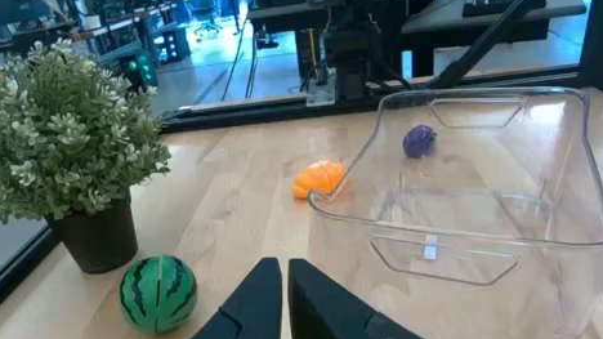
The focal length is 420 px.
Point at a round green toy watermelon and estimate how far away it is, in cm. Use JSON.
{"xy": [157, 295], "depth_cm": 31.3}
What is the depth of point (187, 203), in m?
0.55
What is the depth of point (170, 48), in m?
4.89
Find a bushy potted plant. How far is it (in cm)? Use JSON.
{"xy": [54, 143], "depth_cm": 32.4}
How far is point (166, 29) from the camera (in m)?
4.79
